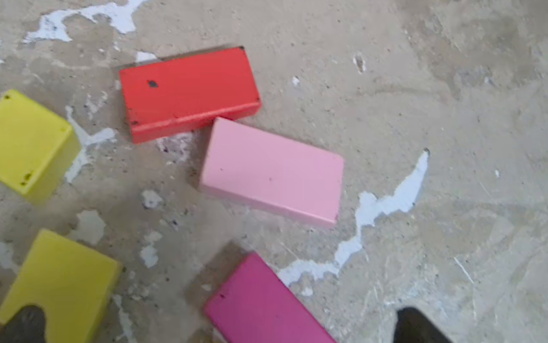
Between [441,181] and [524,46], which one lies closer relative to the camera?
[441,181]

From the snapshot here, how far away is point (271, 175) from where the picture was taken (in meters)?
0.194

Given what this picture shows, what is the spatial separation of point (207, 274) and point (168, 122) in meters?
0.062

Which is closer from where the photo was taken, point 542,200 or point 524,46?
point 542,200

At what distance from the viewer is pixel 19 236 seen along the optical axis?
174 millimetres

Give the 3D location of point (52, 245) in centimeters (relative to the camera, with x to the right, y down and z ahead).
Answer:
(-7.8, 2.4, 15.0)

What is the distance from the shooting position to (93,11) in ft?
0.660

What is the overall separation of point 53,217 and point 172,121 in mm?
62

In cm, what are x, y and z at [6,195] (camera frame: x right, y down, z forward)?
(-11.3, 1.0, 17.5)

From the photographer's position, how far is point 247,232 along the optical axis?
202 mm

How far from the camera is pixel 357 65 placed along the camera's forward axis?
23.4cm

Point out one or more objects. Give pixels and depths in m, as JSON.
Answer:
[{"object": "pink brick", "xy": [272, 171], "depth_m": 0.194}, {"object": "red brick", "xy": [188, 92], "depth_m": 0.191}]

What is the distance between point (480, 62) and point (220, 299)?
0.187 meters

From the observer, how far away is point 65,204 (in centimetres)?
18.2

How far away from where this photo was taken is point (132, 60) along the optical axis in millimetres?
202

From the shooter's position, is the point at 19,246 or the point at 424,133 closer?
the point at 19,246

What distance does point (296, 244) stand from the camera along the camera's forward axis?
206 millimetres

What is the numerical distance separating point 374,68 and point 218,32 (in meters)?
0.085
